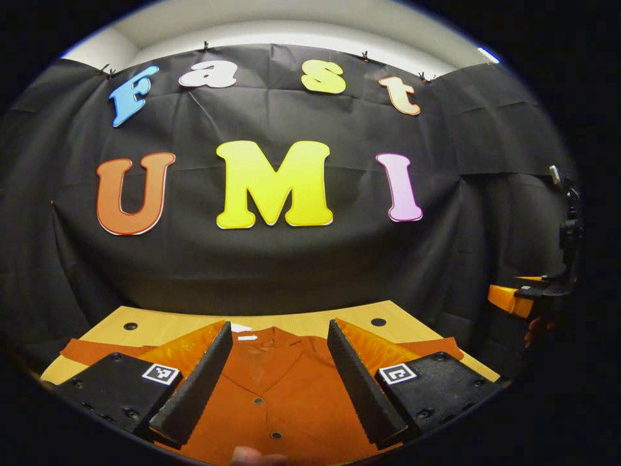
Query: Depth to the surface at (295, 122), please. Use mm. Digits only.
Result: 613
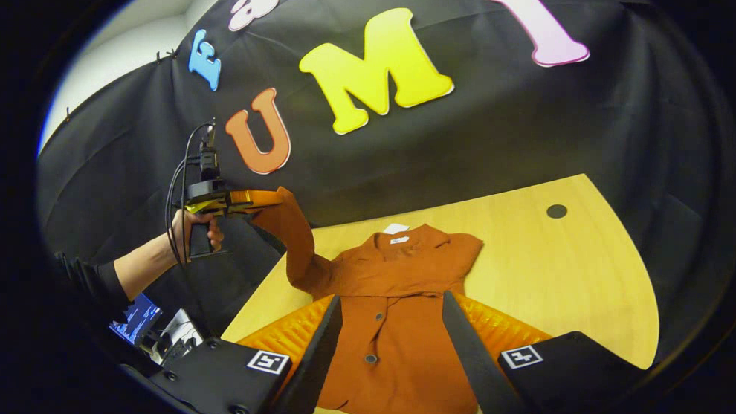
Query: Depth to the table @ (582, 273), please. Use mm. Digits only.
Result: 291
